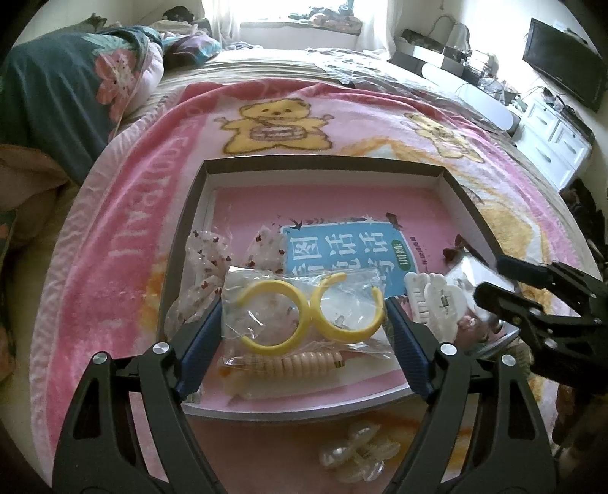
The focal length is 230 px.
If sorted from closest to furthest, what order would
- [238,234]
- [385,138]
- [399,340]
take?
[399,340]
[238,234]
[385,138]

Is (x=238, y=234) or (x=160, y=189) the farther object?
(x=160, y=189)

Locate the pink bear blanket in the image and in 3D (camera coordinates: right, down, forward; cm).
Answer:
(125, 212), at (-20.7, -3.5, 21.5)

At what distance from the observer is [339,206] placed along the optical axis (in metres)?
0.242

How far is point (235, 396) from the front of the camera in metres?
0.126

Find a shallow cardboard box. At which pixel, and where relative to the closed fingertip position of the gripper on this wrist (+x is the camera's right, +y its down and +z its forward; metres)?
(323, 164), offset (0.023, -0.120, 0.116)

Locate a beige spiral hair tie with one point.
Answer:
(293, 361)

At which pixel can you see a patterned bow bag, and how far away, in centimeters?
(205,262), 16.1 centimeters

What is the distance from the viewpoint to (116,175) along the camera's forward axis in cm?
24.4

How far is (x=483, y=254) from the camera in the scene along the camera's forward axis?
0.675 feet

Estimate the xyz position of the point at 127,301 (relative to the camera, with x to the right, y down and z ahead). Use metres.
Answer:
(-0.155, 0.052, 0.159)

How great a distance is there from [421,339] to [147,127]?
46.0cm

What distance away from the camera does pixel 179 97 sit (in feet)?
1.248

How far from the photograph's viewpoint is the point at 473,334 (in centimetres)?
13.5

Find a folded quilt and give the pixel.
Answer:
(57, 94)

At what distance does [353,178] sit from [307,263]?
12.5 cm

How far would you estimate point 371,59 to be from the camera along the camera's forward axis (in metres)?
1.128

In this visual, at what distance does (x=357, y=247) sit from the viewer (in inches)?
8.20

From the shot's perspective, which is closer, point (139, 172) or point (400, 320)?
point (400, 320)

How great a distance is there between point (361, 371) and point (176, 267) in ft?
0.496

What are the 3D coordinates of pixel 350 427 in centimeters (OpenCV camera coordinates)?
(3.2, 12.5, 11.9)

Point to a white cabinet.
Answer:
(551, 140)

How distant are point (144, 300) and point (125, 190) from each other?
16.7 cm
